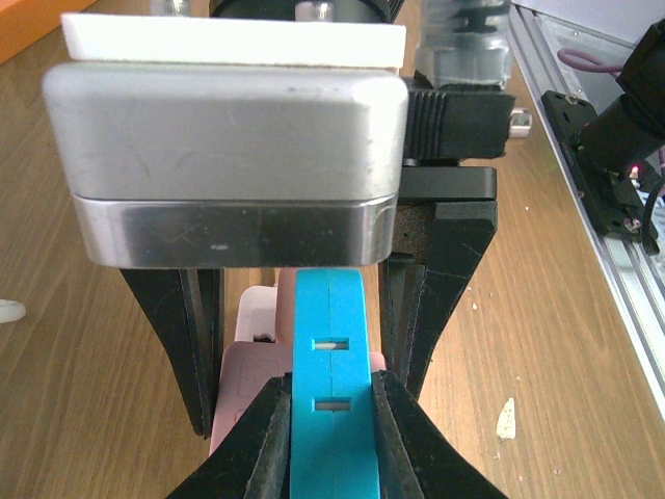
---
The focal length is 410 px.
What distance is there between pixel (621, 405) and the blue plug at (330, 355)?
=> 304 millimetres or so.
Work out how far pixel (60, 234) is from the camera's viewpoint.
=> Somewhere near 234 millimetres.
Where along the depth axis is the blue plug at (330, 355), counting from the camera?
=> Estimated at 85 millimetres.
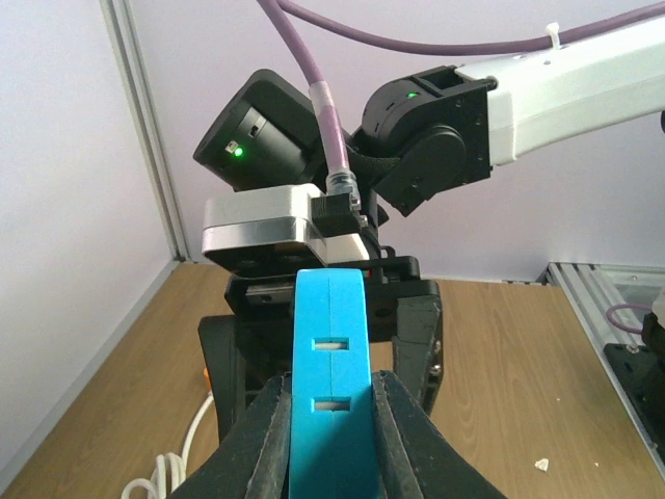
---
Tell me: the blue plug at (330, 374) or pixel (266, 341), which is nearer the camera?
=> The nearer one is the blue plug at (330, 374).
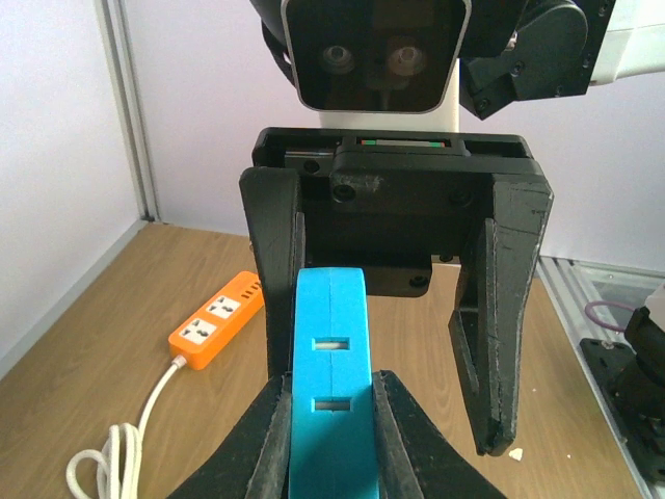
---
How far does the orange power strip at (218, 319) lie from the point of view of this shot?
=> About 523 millimetres from the camera.
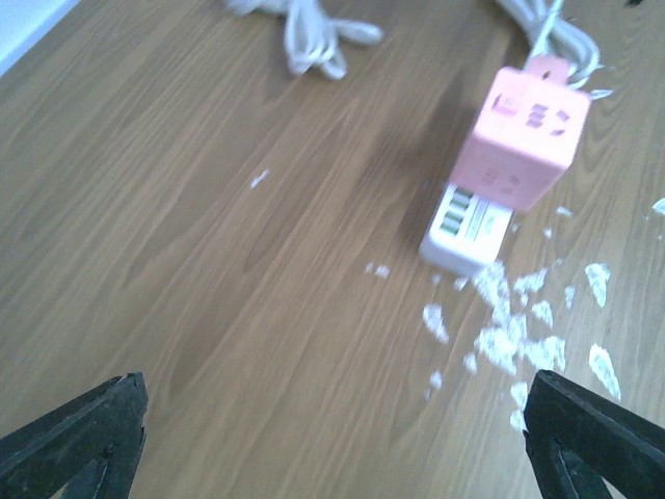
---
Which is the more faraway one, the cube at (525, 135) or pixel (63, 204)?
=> Pixel (63, 204) lies farther out.
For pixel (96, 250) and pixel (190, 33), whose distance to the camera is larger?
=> It's pixel (190, 33).
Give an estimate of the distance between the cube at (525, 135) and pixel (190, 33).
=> Just about 323 millimetres.
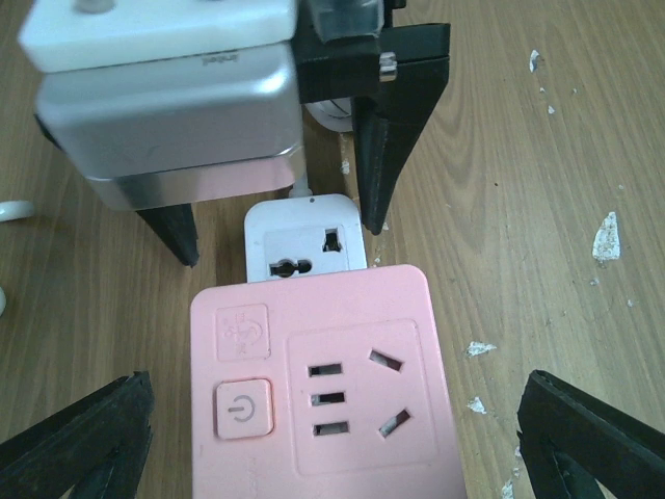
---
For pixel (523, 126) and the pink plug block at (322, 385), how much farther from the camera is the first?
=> Just about 129 millimetres.
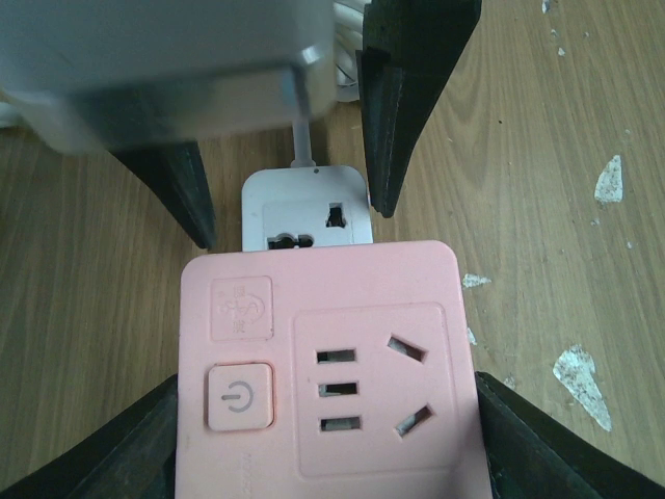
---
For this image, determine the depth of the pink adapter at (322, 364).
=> Close to 80 millimetres.
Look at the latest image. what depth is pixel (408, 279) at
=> It's about 84 millimetres away.
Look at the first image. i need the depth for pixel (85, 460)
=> I'd estimate 186 millimetres.
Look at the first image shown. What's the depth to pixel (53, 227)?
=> I'd say 235 millimetres.
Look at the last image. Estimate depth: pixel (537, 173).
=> Looks like 196 millimetres.
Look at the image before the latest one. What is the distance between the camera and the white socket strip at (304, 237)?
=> It's 168 millimetres away.
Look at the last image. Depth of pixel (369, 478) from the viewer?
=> Estimated at 76 millimetres.
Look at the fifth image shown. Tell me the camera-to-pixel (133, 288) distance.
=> Its depth is about 194 millimetres.
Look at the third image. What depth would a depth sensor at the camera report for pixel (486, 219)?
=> About 123 millimetres from the camera.
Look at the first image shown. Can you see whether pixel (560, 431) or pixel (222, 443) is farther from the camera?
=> That's pixel (560, 431).
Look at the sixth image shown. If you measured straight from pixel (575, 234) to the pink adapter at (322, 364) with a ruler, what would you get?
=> My estimate is 160 millimetres.
